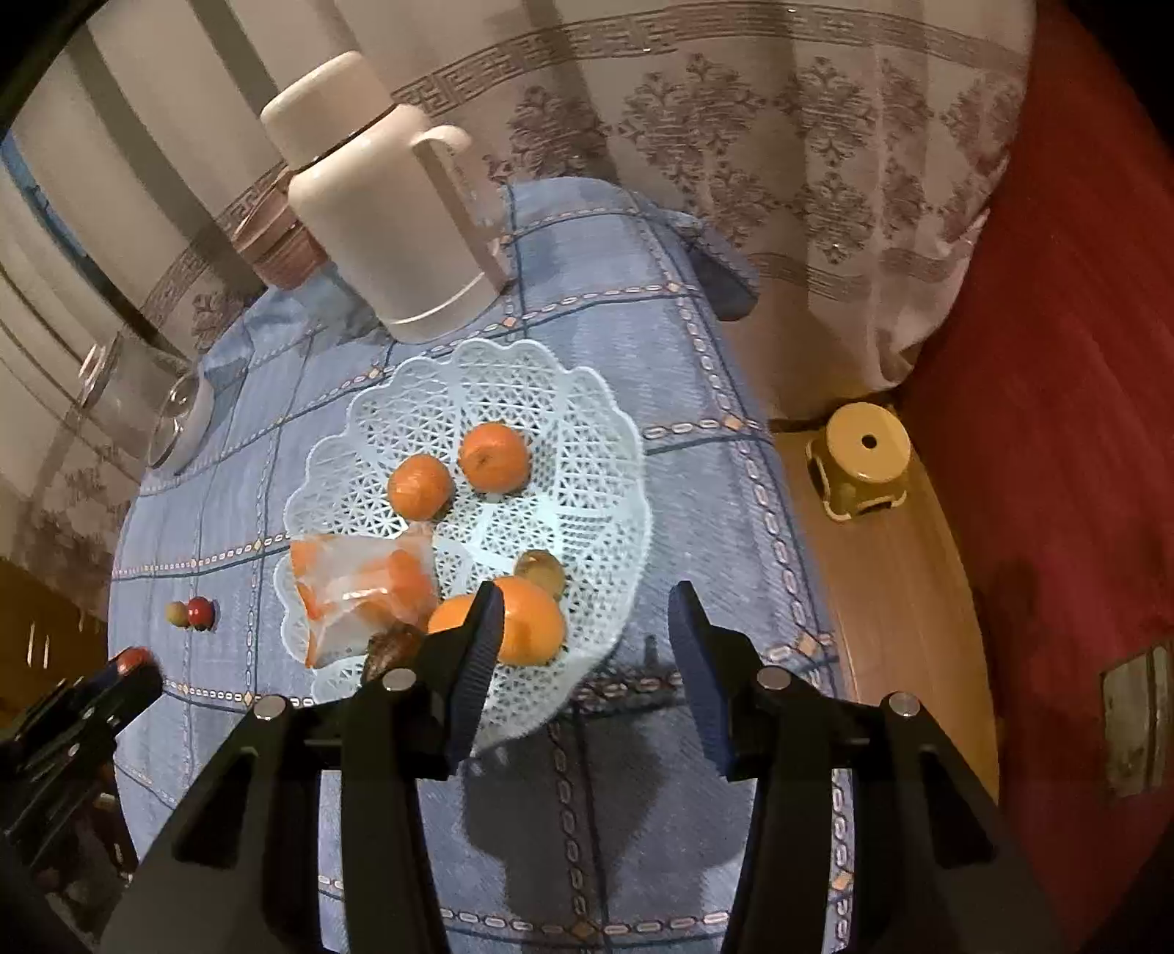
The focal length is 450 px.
Question: For the yellow stool and the orange at (495, 459), whose distance to the camera is larger?
Answer: The yellow stool

Question: Is the orange at (495, 459) more than 0.06 metres wide, edge to edge? Yes or no?
Answer: No

Question: Find the real distance, not the image one, between the orange at (495, 459) and the yellow stool at (858, 461).
Answer: ~0.809 metres

